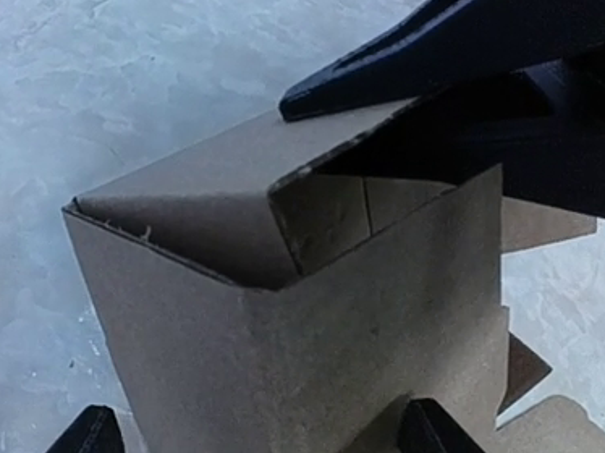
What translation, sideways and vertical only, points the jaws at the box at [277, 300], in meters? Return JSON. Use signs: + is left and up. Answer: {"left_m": -0.002, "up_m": 0.036}
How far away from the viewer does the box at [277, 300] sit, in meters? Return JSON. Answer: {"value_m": 0.074}
